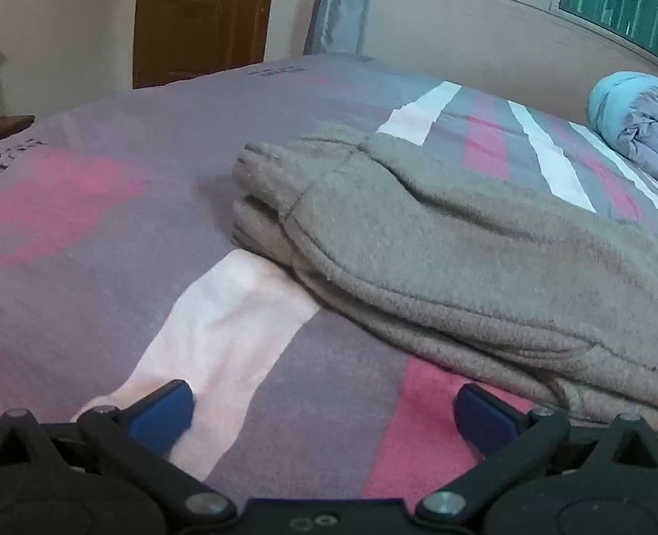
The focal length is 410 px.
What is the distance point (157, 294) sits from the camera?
15.6 centimetres

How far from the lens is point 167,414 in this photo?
10.4 centimetres

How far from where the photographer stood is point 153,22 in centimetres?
170.6

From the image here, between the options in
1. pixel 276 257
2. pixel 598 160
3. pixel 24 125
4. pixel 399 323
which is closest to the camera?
pixel 399 323

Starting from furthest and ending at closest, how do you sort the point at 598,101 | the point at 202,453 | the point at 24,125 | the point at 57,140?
1. the point at 24,125
2. the point at 598,101
3. the point at 57,140
4. the point at 202,453

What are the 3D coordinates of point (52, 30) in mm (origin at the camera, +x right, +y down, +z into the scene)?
(-1315, -1156, 1347)

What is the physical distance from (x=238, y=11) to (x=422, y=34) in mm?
838

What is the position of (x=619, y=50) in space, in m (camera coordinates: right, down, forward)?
(1.201, -0.927, 1.181)

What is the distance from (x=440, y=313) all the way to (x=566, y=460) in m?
0.072

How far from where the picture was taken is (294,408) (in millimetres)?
125

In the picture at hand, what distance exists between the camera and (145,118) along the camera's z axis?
34.2 centimetres

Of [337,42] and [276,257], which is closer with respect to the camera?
[276,257]

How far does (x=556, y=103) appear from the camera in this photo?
138.0 centimetres

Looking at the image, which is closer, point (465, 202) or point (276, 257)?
point (276, 257)

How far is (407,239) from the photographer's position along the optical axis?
7.11 inches

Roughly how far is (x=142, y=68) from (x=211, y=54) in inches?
18.89

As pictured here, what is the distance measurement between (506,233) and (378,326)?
10.8cm

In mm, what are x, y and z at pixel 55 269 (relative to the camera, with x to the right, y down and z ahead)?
(-125, -1, 155)

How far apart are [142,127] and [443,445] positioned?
337 millimetres

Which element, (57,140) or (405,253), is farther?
(57,140)

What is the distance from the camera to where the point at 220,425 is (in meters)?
0.117

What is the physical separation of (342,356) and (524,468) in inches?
3.37

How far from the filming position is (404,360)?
149 mm
